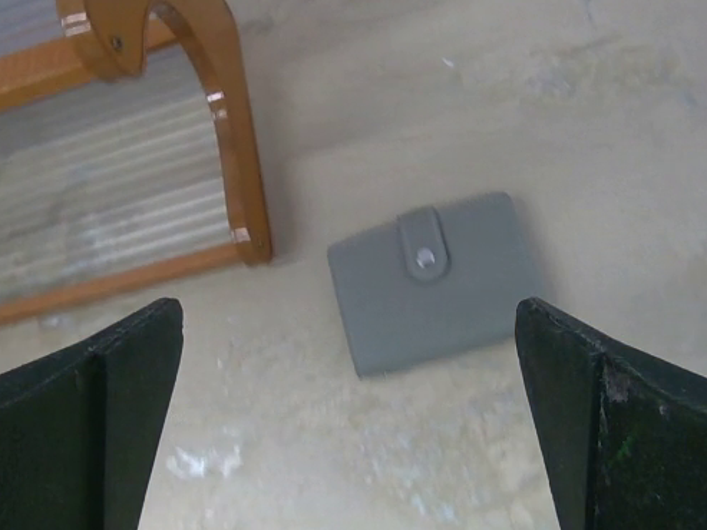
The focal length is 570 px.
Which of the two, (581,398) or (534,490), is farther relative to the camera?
(534,490)

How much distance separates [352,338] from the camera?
0.304 m

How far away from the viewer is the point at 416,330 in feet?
0.975

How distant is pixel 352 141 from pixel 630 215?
167 mm

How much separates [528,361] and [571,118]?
22.9cm

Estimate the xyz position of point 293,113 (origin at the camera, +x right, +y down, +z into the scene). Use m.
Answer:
(-0.040, -0.099, 0.366)

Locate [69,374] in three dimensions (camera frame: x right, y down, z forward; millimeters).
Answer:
(-48, 18, 94)

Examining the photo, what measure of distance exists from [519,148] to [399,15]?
125 millimetres

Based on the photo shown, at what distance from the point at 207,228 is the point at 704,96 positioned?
302 millimetres

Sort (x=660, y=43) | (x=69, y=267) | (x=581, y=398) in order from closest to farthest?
(x=581, y=398), (x=660, y=43), (x=69, y=267)

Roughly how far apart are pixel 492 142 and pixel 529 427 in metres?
0.162

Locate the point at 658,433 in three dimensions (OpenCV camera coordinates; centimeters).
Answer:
(4.4, 2.4, 8.2)

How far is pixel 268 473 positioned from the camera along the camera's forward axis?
12.25 inches

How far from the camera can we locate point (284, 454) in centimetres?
31.2

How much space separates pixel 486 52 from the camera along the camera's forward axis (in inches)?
13.68

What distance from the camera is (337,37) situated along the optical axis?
0.374 metres

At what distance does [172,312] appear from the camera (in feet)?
0.469

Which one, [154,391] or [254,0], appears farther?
[254,0]

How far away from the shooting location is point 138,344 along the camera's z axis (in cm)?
12.0

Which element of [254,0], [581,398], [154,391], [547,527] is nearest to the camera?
[581,398]

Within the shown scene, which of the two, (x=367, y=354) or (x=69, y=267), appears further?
(x=69, y=267)

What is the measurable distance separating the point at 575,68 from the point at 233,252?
23.0cm

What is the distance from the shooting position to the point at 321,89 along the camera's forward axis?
14.42 inches
